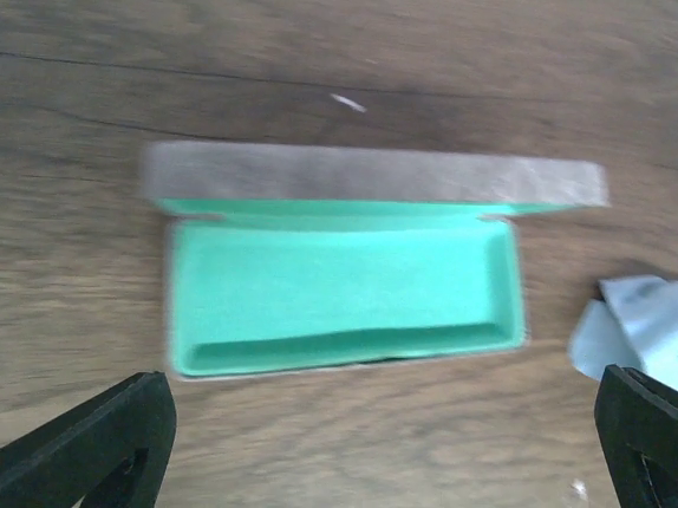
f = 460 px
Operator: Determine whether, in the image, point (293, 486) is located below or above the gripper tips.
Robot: below
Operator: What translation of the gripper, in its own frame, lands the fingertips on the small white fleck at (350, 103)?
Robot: left 1.8 centimetres, up 2.9 centimetres, forward 17.5 centimetres
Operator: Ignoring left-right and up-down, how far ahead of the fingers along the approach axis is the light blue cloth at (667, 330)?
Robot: 11.0 centimetres
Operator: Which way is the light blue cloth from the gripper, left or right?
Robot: right
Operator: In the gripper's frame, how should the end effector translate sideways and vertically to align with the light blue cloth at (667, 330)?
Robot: right 13.8 centimetres, down 6.7 centimetres
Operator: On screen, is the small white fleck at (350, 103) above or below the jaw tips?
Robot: above
